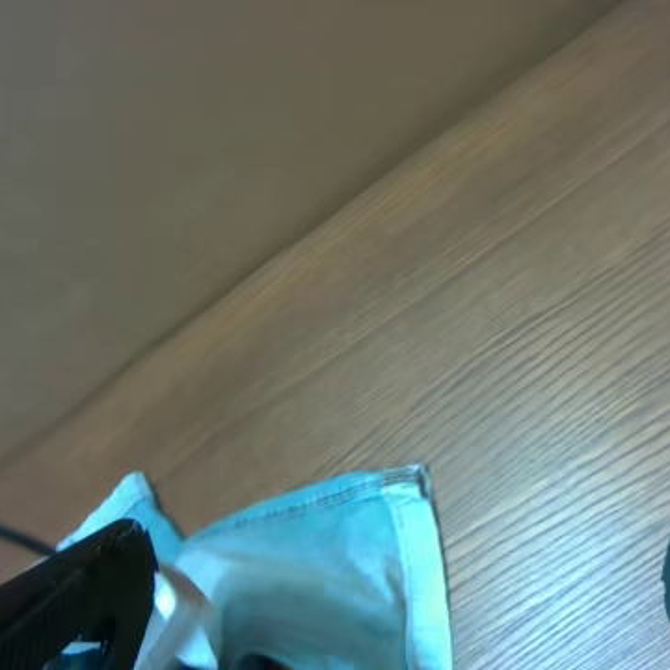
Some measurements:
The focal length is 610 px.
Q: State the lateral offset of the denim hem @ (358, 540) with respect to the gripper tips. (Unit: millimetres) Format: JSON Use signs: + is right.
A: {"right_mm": -42}
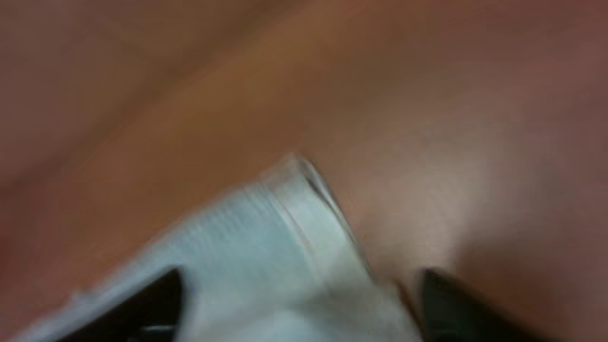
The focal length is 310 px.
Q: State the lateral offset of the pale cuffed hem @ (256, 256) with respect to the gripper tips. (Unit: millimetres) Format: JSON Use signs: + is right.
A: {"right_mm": -34}
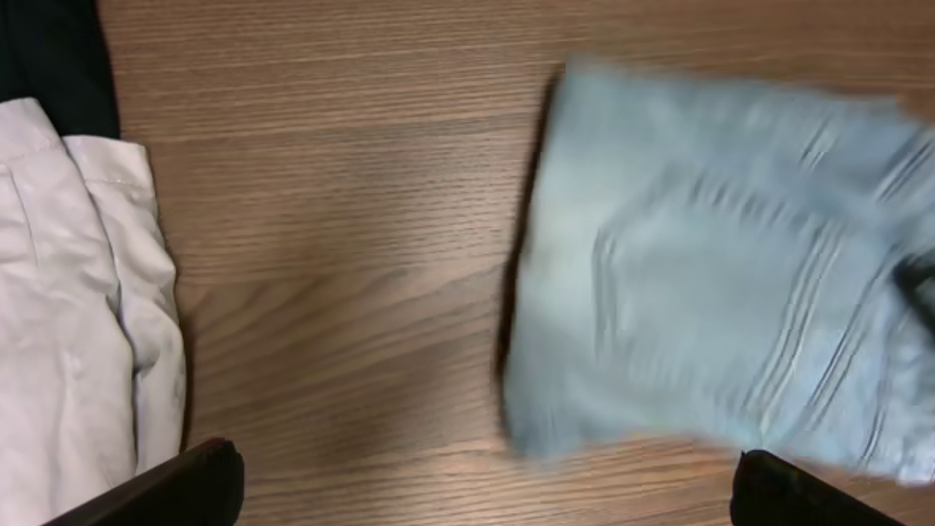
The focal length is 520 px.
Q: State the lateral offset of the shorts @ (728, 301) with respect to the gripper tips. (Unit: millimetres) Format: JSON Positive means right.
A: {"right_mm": 159}
